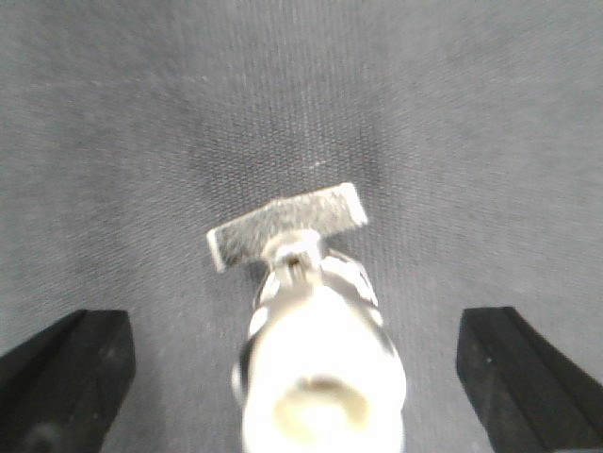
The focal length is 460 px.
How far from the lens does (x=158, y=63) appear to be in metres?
0.167

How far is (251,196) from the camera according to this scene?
0.572 feet

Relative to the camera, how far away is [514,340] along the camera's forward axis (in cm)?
9.0

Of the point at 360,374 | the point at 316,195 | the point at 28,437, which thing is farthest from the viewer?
the point at 316,195

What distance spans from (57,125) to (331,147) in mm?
101

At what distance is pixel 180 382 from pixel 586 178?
0.173 metres

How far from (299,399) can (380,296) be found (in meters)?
0.078

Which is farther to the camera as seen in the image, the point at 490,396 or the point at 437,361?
the point at 437,361

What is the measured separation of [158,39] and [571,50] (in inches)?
5.71

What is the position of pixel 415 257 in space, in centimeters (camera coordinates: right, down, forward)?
(4.7, 2.0, 17.7)

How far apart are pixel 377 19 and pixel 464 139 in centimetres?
5.3

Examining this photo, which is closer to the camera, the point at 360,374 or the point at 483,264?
the point at 360,374

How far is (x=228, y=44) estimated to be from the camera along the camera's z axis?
16.5cm

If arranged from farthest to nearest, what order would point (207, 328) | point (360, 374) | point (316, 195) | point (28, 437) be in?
point (207, 328) > point (316, 195) > point (360, 374) > point (28, 437)

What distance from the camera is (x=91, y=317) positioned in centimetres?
9.8

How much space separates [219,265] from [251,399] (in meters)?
0.066

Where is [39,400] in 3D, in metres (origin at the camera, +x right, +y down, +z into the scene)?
(-0.041, 0.032, 0.075)

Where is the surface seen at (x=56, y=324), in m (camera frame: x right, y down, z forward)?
(-0.049, 0.025, 0.097)

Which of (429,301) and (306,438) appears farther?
(429,301)

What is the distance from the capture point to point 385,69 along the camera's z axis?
166 mm

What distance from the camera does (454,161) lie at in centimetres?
17.1

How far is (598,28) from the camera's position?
0.163m

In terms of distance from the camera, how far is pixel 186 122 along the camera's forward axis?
0.558 ft
